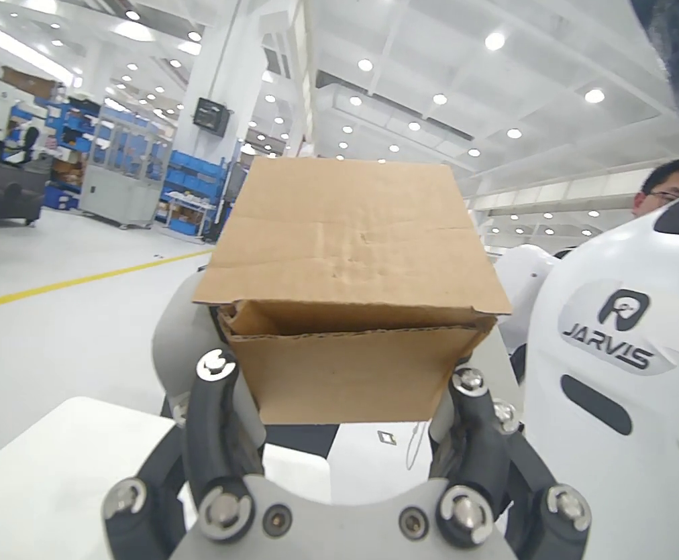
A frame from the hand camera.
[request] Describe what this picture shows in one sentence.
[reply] A gripper holds a partly open cardboard box in a bright, white industrial hall, with a white robot on the right and blue storage bins in the background.
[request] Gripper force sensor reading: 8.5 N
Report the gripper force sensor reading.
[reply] The gripper force sensor reads 8.5 N.
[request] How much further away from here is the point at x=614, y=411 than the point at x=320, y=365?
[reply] 4.6 in
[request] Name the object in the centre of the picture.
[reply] It is a brown cardboard box.
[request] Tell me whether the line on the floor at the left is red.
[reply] No, the line on the floor is yellow.
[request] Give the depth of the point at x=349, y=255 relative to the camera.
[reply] 3.6 in
